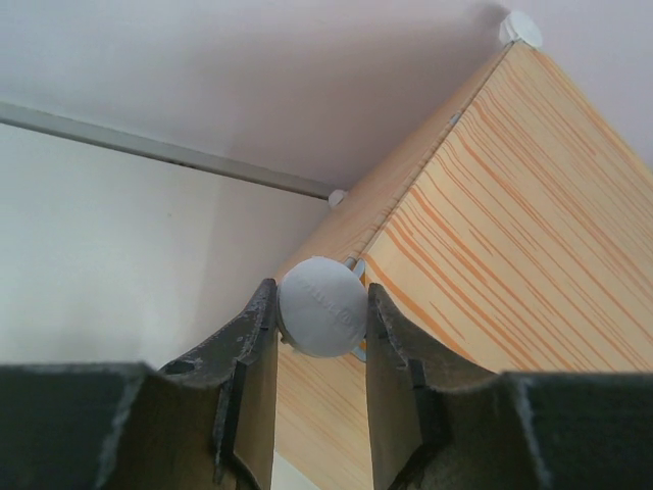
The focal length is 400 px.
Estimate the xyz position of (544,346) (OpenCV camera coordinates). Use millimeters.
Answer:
(119, 56, 219)

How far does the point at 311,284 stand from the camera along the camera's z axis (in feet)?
0.442

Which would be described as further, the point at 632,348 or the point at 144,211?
the point at 144,211

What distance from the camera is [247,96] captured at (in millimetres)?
440

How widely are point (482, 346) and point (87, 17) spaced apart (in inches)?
16.30

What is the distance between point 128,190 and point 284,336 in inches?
15.80

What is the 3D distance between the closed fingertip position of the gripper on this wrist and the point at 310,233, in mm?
394

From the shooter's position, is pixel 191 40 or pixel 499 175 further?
pixel 191 40

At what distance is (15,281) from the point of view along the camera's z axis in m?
0.377

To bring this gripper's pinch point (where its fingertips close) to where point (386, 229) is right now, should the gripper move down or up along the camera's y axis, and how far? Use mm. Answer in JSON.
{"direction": "up", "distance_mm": 24}

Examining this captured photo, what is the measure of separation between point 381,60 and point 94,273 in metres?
0.364

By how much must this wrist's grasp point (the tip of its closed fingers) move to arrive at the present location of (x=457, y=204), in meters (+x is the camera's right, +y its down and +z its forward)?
(0.071, -0.038, 0.065)

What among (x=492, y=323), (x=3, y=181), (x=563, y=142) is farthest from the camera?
(x=3, y=181)

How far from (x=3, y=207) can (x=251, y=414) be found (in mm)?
446

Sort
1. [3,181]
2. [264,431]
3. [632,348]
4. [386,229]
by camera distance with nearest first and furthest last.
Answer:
1. [264,431]
2. [386,229]
3. [632,348]
4. [3,181]

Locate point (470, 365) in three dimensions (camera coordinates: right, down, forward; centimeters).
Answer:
(2.7, 2.3, 7.6)

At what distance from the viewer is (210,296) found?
17.82 inches

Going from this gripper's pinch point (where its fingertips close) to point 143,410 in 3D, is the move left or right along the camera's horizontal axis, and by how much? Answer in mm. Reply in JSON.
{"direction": "left", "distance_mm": 17}

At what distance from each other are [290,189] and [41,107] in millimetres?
309

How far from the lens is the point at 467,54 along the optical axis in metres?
0.387

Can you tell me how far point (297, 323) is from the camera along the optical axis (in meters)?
0.130

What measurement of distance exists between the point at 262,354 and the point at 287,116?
0.419 m

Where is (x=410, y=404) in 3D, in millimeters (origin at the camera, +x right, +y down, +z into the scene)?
(15, 29, 71)

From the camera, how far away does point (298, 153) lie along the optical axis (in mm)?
540

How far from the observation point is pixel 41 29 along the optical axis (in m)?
0.360

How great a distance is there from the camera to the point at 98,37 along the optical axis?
0.368m

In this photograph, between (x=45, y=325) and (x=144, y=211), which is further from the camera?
(x=144, y=211)
